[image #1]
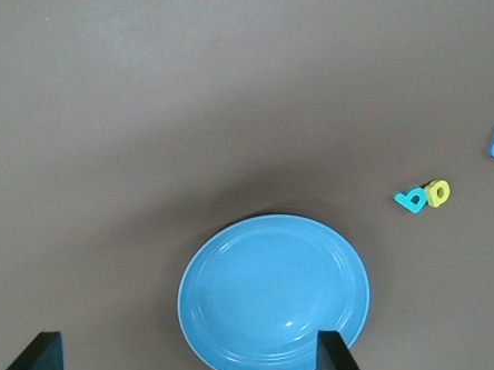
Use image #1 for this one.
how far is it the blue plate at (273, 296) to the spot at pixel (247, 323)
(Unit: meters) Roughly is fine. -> 0.04m
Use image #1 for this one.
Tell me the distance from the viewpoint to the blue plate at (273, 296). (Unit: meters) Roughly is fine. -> 0.47m
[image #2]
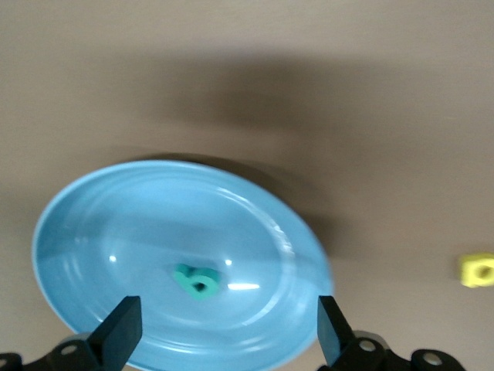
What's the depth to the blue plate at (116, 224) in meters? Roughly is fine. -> 0.20m
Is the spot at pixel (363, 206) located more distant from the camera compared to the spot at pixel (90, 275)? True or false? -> false
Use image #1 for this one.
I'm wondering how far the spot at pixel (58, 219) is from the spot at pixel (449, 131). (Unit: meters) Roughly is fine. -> 0.40m
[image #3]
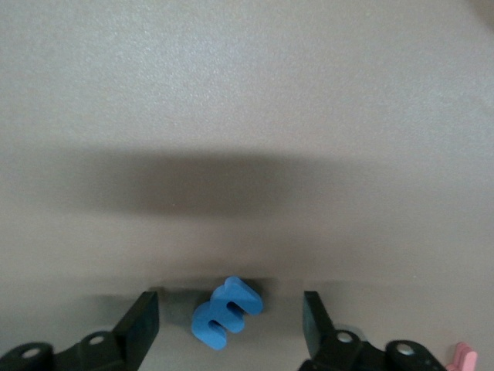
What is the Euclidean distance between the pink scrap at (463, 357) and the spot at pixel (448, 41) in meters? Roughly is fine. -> 0.19m
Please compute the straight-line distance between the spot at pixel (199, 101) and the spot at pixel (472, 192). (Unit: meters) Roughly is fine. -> 0.16m
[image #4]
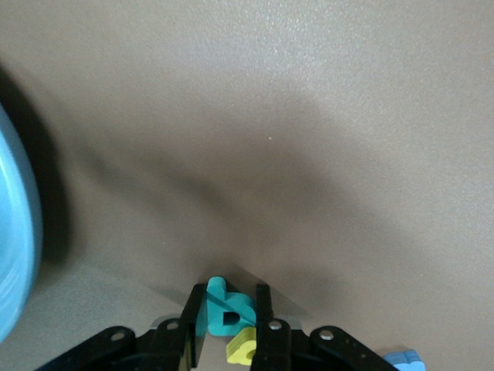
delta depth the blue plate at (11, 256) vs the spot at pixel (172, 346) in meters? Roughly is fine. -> 0.04m
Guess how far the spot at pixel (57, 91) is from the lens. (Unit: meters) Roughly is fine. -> 0.13m
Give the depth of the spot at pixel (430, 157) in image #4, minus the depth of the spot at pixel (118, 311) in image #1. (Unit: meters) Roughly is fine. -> -0.33m
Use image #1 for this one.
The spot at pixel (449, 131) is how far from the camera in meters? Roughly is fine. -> 0.44m
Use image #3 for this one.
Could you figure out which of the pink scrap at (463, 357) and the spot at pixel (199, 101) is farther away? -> the pink scrap at (463, 357)
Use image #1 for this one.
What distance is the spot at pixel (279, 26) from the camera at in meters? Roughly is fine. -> 0.39m
